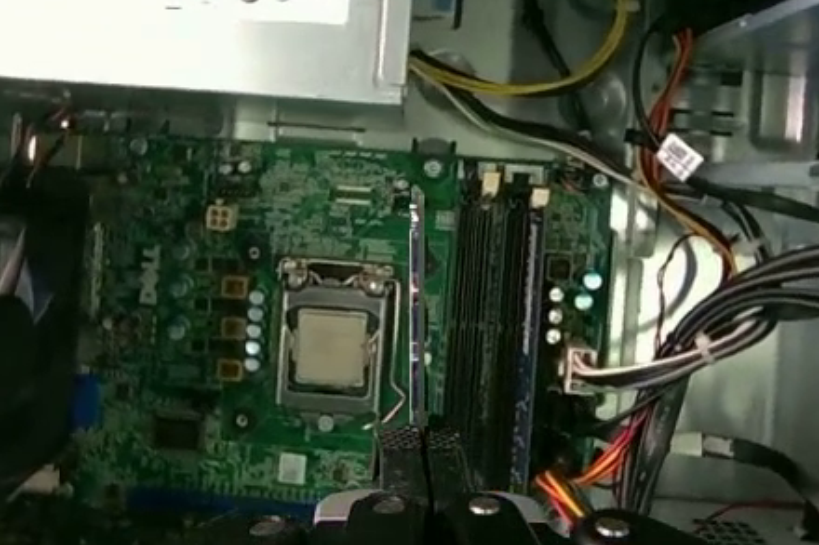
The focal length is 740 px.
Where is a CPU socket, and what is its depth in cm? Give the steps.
Location: (335, 305)
Endpoints: (336, 414), (339, 263)
Size in pixels = √((339 - 336)² + (414 - 263)²) = 151 px
True size ≈ 6.5 cm
Depth = focal length × true size / size in pixels = 740 × 6.5 / 151 = 31.9 cm
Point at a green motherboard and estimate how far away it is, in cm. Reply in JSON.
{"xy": [270, 278], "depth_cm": 32.6}
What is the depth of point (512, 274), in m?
0.317
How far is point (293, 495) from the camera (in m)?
0.325
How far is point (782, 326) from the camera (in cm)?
33.6
